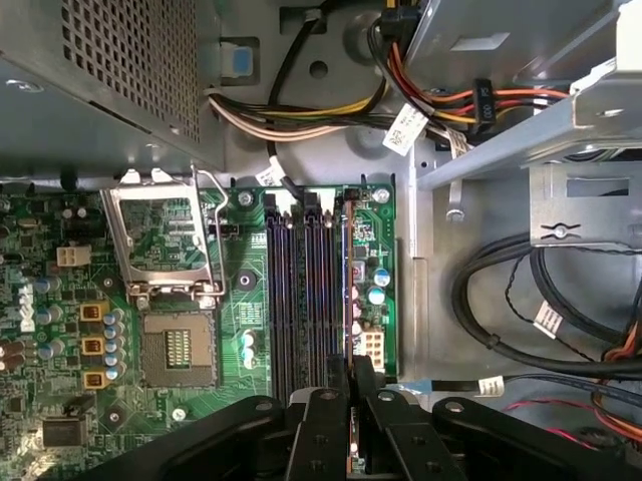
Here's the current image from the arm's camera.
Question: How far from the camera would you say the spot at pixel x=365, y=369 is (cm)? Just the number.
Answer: 14.9

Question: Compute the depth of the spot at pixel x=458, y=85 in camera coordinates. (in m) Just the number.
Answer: 0.193

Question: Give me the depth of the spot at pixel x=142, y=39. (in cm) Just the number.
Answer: 12.6

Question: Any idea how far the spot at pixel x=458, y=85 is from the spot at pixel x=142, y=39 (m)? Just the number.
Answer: 0.142

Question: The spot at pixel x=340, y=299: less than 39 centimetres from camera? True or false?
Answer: true

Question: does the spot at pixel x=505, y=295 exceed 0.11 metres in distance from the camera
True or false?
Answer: true

